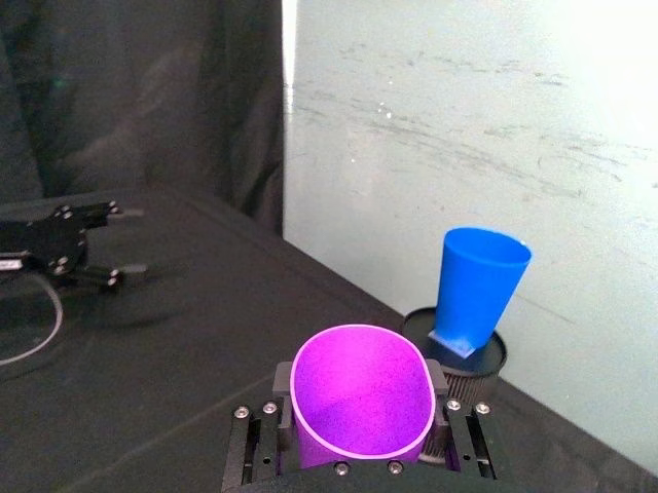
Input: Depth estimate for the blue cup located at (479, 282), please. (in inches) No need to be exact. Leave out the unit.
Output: 11
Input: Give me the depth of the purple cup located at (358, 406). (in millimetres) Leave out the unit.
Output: 169
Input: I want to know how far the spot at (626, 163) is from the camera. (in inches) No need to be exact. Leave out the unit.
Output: 20
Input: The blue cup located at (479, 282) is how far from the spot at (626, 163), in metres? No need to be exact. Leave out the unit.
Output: 0.38
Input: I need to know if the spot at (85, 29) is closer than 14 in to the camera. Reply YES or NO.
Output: NO
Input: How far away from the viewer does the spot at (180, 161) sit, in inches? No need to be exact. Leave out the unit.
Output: 34
